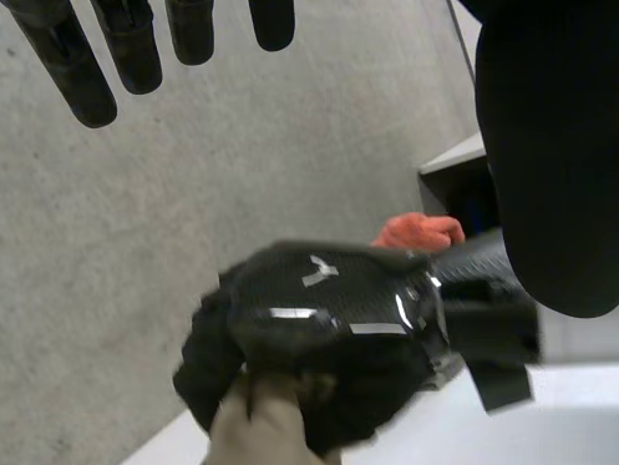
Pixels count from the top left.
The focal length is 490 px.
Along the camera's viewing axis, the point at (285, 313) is 21.6 centimeters out.
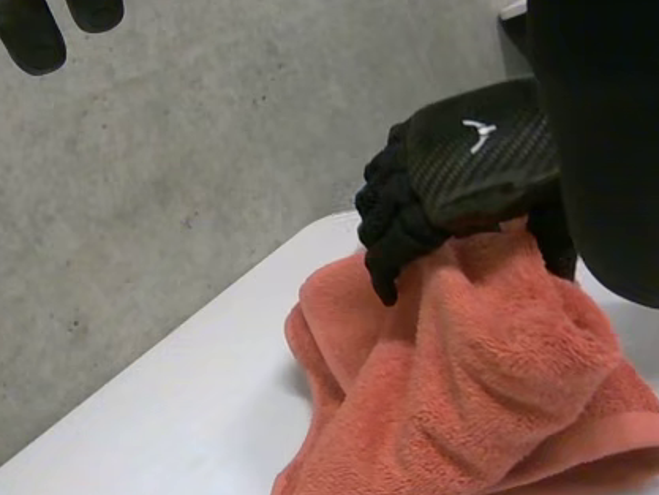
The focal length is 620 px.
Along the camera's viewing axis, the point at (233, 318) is 72.5 centimeters out.
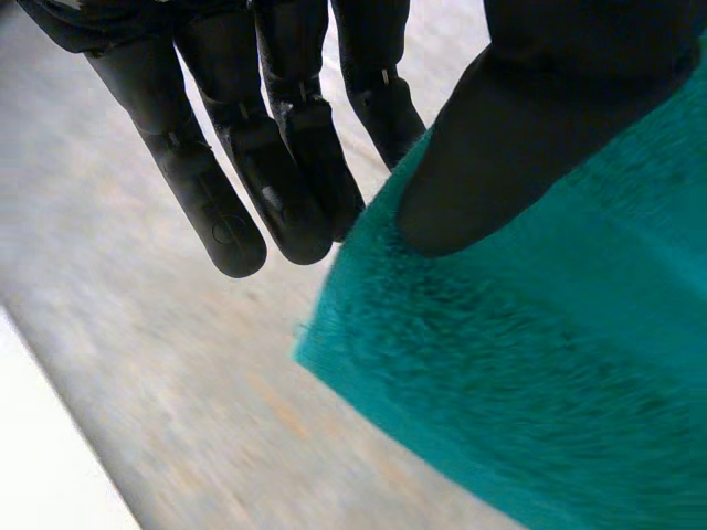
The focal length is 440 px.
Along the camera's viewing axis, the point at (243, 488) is 52.5 centimeters out.
